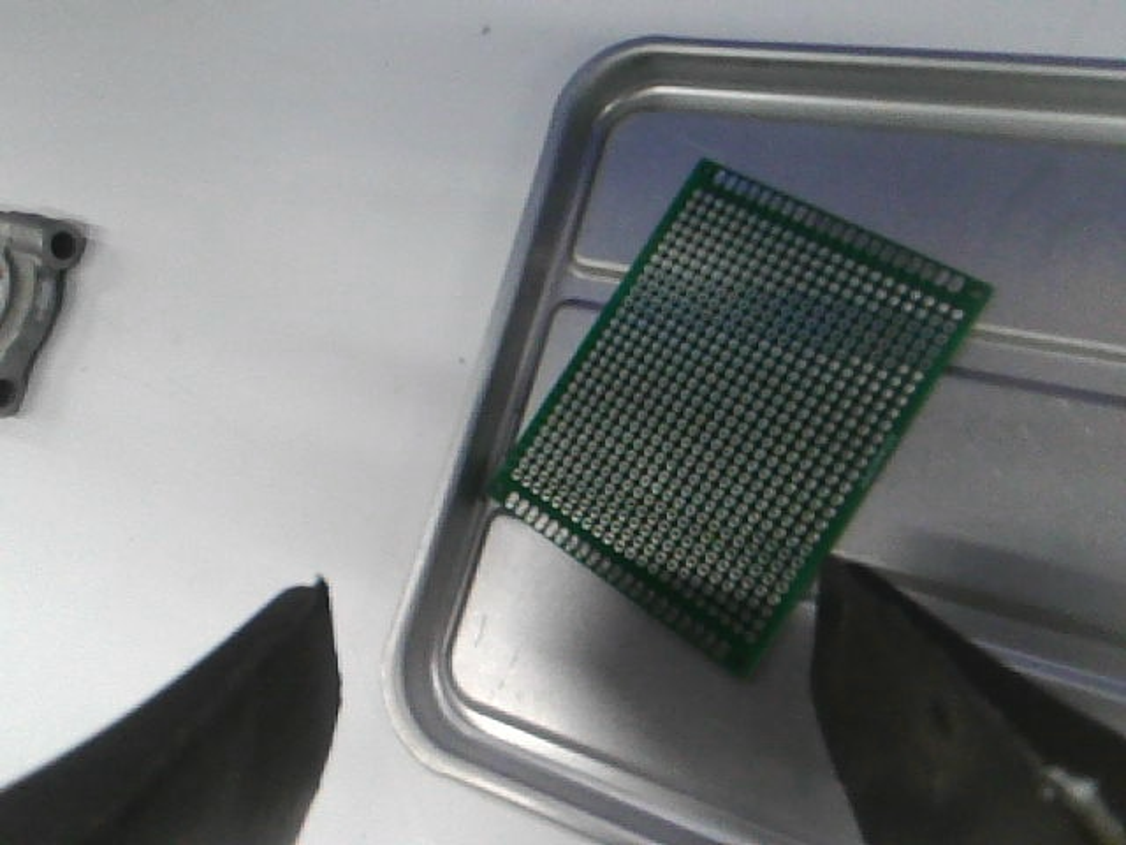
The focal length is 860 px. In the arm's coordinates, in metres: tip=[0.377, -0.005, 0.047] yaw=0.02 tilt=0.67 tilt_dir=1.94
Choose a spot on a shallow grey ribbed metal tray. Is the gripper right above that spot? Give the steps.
Shallow grey ribbed metal tray: at (537, 687)
Where the gripper would land: (645, 640)
Offset right in the picture ~ -0.021 m
Offset up in the picture ~ -0.008 m
Picture right, in the arm's axes = (cos(yaw), sin(yaw)) = (cos(0.02), sin(0.02)) = (1.000, 0.020)
Picture up, in the arm's axes = (-sin(yaw), cos(yaw)) = (-0.020, 1.000)
Move = offset right * picture right + offset up * picture up = -0.021 * (1.000, 0.020) + (-0.008) * (-0.020, 1.000) = (-0.021, -0.008) m
New position = tip + move = (0.377, -0.005) + (-0.021, -0.008) = (0.356, -0.013) m
Length of the move = sqrt((-0.021)**2 + (-0.008)**2) = 0.022 m
Lined up (within 0.02 m)? 0.022 >= 0.02, so no
